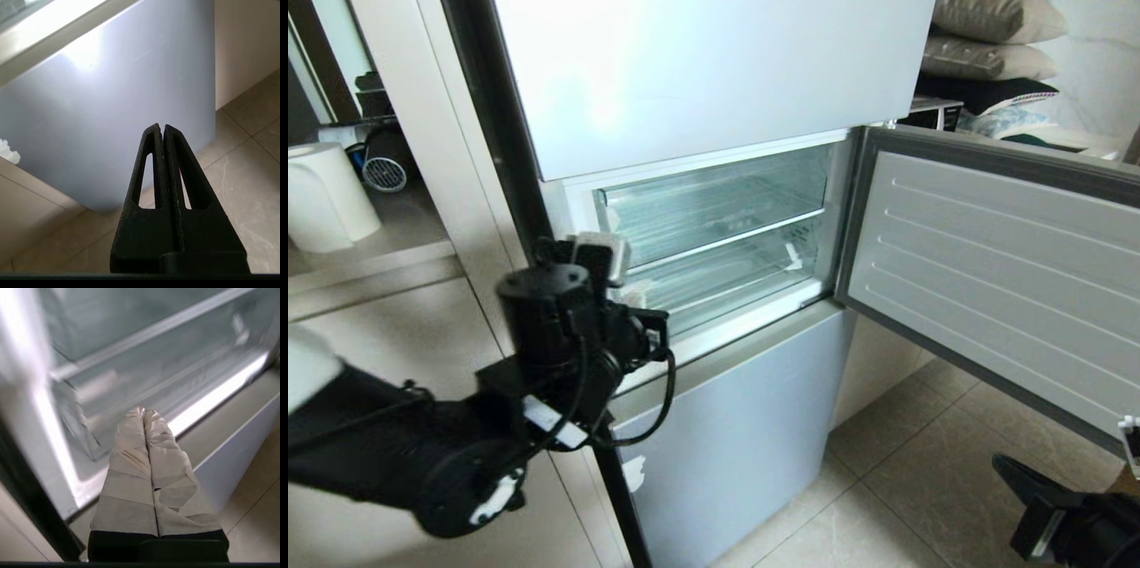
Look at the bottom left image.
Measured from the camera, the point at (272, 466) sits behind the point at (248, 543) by 10.1 inches.
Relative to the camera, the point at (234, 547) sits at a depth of 42.8 inches.
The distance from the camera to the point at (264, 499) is 48.8 inches.
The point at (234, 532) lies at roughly 44.8 inches from the camera.
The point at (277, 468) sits 53.4 inches from the camera.
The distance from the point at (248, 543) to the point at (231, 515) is 5.1 inches.
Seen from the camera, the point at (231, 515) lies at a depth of 46.8 inches.
